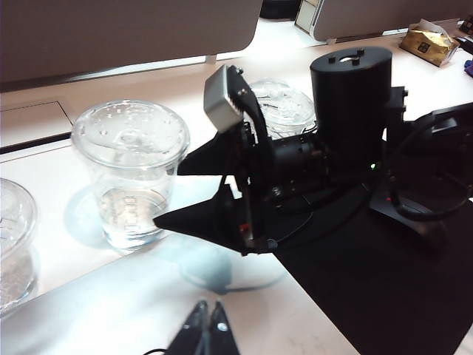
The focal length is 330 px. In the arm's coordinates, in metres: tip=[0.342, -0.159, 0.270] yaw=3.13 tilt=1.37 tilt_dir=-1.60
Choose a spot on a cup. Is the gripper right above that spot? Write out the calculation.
Cup: pixel (18, 206)
Spot straight below the gripper: below the picture
Error right in the picture ≈ -0.147 m
Error up in the picture ≈ 0.129 m
Picture right, in the arm's axes = (cos(yaw), sin(yaw)) = (cos(3.13), sin(3.13)) = (-1.000, 0.012)
Picture up, in the arm's axes = (-sin(yaw), cos(yaw)) = (-0.012, -1.000)
Move = error right * picture right + error up * picture up = -0.147 * (-1.000, 0.012) + 0.129 * (-0.012, -1.000) = (0.145, -0.131) m
New position = tip + move = (0.342, -0.159) + (0.145, -0.131) = (0.487, -0.290) m
Length of the move = sqrt(0.145^2 + (-0.131)^2) = 0.195 m
Lined up (within 0.02 m)? 0.195 >= 0.02, so no
